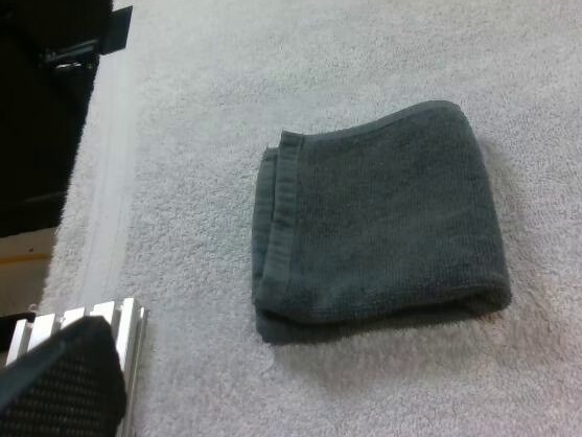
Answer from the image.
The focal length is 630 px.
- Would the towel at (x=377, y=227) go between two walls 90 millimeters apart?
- No.
